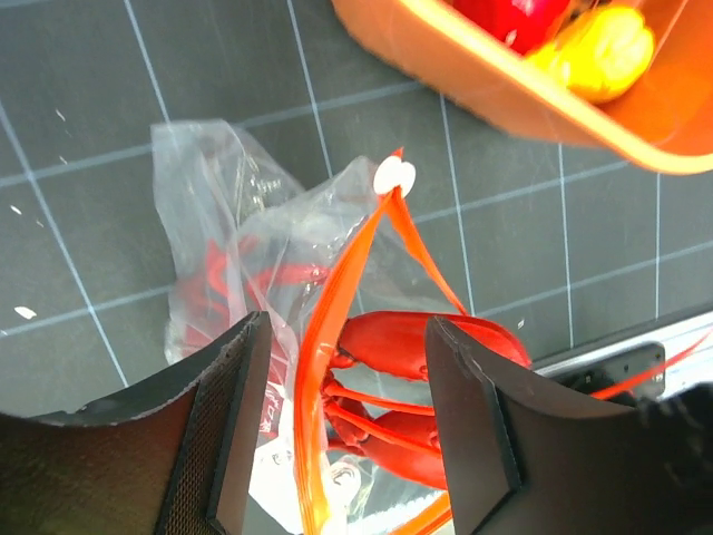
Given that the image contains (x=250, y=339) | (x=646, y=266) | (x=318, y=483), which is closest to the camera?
(x=250, y=339)

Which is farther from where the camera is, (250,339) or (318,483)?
(318,483)

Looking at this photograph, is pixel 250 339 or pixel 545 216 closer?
pixel 250 339

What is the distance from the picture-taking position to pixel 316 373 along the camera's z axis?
151mm

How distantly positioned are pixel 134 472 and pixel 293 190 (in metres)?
0.307

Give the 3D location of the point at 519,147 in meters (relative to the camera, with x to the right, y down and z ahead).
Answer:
(0.143, -0.108, 0.384)

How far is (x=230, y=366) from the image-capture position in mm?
105

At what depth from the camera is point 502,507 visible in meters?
0.080

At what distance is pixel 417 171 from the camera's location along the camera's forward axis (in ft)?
1.219

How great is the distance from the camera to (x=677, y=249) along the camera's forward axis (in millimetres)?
453

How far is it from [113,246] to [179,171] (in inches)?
3.14

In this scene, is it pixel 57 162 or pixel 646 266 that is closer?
pixel 57 162

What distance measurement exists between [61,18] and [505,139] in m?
0.344

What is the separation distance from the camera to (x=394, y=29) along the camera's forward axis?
238 mm

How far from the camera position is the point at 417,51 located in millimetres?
258

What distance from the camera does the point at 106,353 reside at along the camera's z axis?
36.2cm

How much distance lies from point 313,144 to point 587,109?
0.668 feet

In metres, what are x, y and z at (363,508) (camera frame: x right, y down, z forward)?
(0.006, 0.253, 0.460)

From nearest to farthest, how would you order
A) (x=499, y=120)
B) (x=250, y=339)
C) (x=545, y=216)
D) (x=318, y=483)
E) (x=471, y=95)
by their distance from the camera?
(x=250, y=339) < (x=318, y=483) < (x=471, y=95) < (x=499, y=120) < (x=545, y=216)

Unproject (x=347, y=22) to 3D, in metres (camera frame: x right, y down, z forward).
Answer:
(-0.007, -0.173, 0.304)

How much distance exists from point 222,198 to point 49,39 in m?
0.152

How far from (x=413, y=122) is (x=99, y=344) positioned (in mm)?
318

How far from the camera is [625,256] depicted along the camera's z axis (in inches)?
17.38
